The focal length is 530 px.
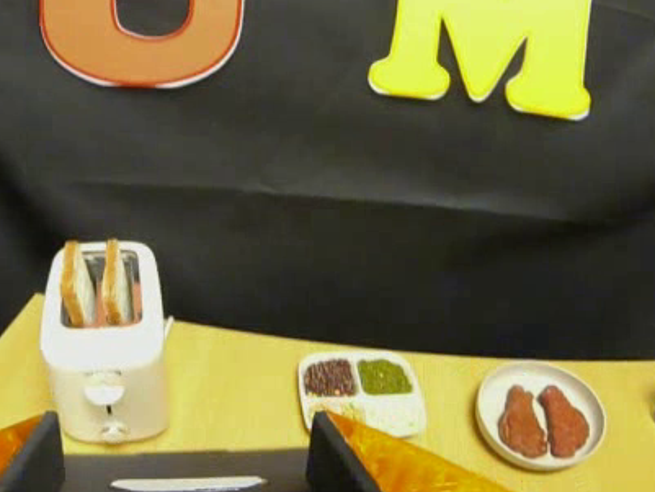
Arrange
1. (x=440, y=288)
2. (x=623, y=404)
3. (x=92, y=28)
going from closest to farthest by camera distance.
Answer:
(x=92, y=28) → (x=623, y=404) → (x=440, y=288)

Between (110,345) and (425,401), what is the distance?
15.03 inches

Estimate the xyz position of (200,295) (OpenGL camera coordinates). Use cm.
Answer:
(-18.7, -8.4, -75.5)

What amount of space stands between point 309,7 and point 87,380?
52.7 cm

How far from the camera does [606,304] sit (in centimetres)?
81.4

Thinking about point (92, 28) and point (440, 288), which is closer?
point (92, 28)

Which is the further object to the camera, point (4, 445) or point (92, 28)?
point (92, 28)

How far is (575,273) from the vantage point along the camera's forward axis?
2.585 feet

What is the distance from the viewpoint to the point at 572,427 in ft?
1.833

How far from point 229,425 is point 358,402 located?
5.89 inches

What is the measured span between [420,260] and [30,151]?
0.584m

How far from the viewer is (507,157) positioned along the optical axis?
692 millimetres

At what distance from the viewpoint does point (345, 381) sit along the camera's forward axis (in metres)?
0.611

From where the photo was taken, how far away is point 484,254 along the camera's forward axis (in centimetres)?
75.9

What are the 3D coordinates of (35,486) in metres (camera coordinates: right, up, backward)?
(-0.070, -0.072, -0.105)

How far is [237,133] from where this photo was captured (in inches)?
25.36

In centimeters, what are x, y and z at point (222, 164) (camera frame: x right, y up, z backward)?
(-13.4, 12.1, -65.9)

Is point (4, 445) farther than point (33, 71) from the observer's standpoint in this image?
No

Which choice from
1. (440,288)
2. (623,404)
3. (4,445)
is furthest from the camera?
(440,288)

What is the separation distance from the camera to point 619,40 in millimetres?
601

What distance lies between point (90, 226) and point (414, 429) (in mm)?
528

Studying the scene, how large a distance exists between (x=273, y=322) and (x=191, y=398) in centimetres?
24.2

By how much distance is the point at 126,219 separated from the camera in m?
0.684
